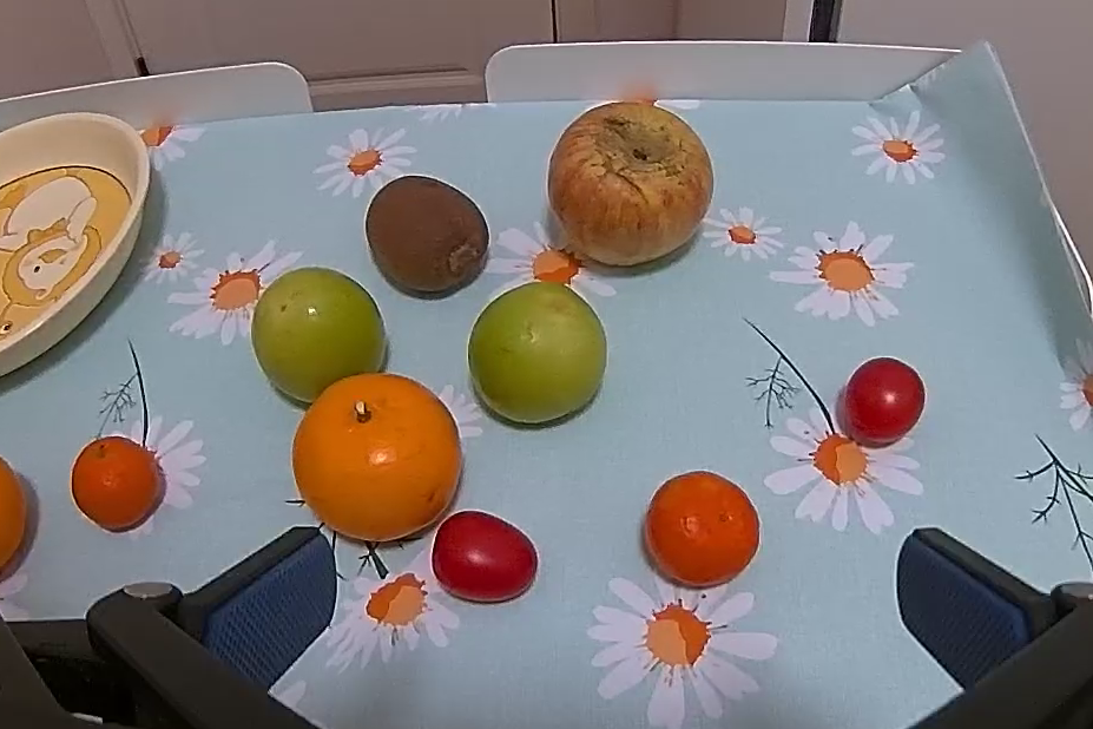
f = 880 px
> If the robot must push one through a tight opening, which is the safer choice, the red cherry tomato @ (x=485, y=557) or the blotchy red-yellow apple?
the red cherry tomato
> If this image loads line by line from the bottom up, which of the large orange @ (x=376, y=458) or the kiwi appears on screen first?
the large orange
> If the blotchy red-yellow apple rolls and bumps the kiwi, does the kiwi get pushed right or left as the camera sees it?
left
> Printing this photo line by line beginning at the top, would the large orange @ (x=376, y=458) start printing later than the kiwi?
yes
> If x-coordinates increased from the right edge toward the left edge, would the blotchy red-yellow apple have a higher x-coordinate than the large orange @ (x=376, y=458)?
no
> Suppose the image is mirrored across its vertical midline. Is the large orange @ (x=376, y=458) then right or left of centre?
right
